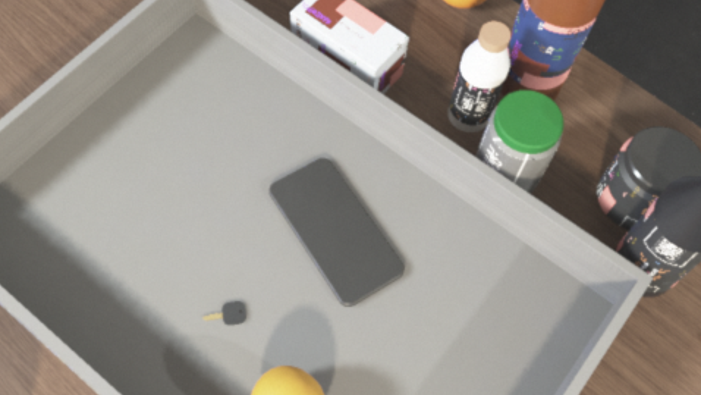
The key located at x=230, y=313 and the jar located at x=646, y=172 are 43.2 cm apart.
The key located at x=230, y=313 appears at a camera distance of 82.2 cm.
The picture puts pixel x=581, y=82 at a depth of 97.3 cm.
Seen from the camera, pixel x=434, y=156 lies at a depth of 86.6 cm.
